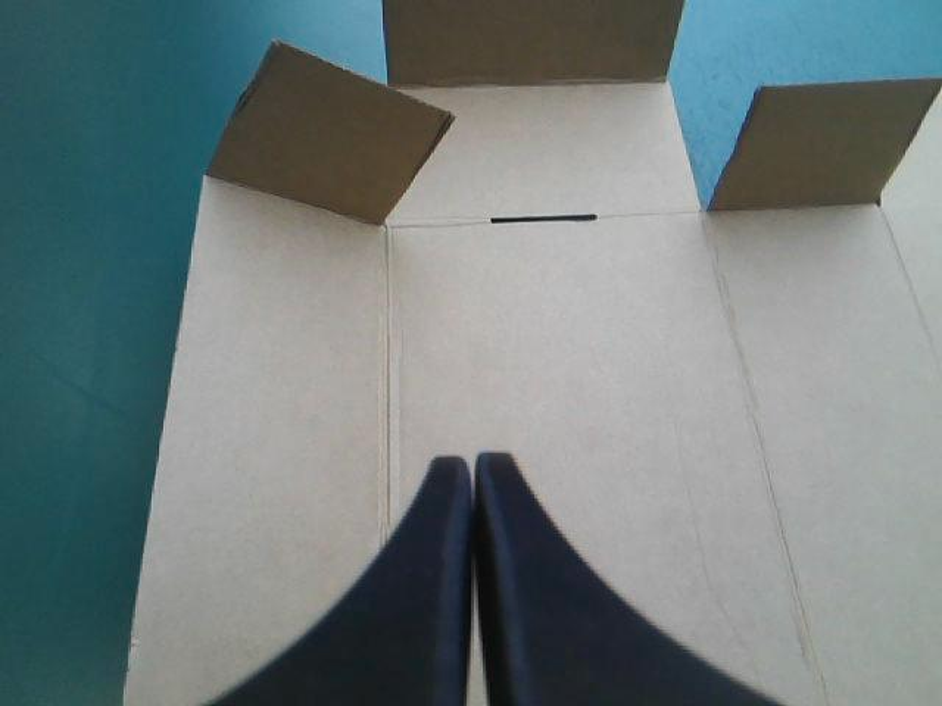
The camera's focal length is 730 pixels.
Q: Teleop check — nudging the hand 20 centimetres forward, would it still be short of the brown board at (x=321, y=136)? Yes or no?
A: Yes
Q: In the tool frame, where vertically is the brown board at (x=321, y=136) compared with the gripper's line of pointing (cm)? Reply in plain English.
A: In the eye-in-hand camera, the up/down gap between the gripper's aim and the brown board at (x=321, y=136) is 2.8 centimetres up.
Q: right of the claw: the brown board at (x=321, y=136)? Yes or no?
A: No
